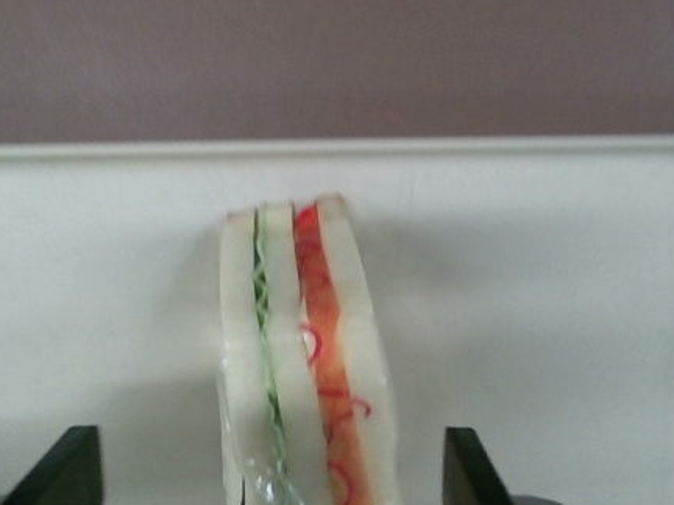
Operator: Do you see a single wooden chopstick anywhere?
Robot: No
Operator: What is the distance between the camera and pixel (649, 197)?
Robot: About 0.259 m
Operator: What's farther from the viewpoint: pixel (390, 265) or the sandwich @ (306, 409)? It may not be in the frame, in which case answer N/A.
Robot: Pixel (390, 265)
Operator: please estimate depth for pixel (108, 187)
Robot: About 0.227 m
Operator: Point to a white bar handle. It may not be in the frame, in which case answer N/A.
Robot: N/A
